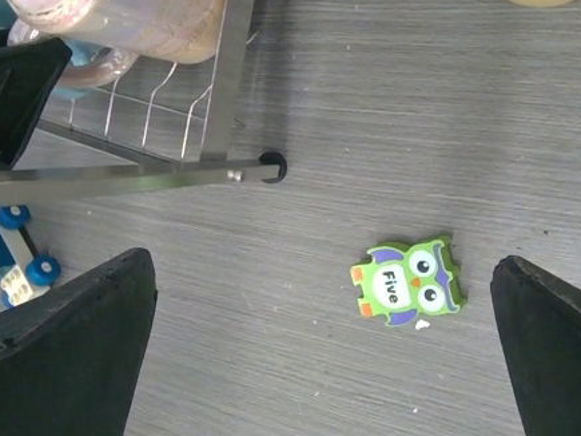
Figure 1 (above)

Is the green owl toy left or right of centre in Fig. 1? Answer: right
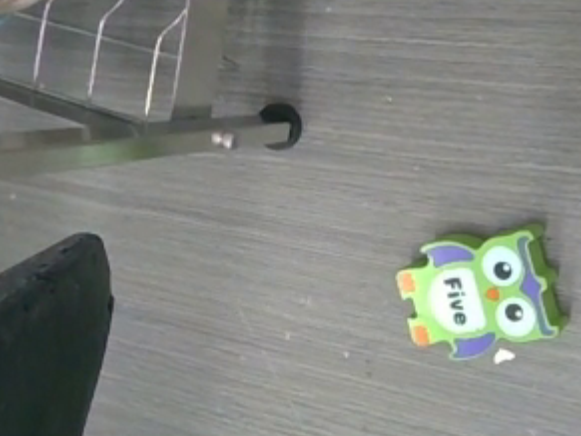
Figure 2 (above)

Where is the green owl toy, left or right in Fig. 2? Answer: right
